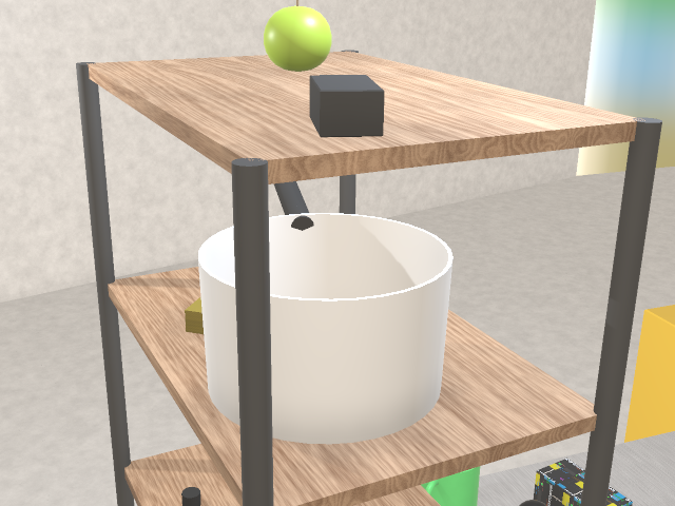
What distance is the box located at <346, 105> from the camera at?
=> 503 millimetres
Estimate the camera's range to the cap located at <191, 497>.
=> 893 millimetres
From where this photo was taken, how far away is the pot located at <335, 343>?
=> 576 millimetres
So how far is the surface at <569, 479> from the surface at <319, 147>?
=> 931 millimetres
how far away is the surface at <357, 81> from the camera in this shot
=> 533 millimetres
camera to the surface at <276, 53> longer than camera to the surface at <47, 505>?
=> no
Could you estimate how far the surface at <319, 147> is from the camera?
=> 484 millimetres
